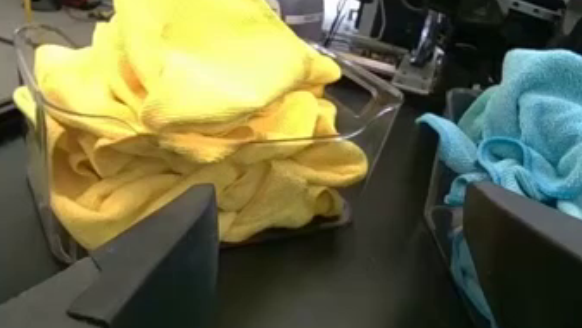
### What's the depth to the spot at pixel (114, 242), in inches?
The spot at pixel (114, 242) sits about 3.1 inches away.

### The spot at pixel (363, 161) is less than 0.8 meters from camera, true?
Yes

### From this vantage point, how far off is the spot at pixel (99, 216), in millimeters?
Somewhere near 317 millimeters.

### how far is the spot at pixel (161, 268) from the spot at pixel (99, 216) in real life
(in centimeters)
I'd say 25.9 centimeters.

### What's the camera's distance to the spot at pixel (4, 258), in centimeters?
I'd estimate 32.9 centimeters.

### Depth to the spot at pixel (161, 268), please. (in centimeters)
It's about 7.5 centimeters away.

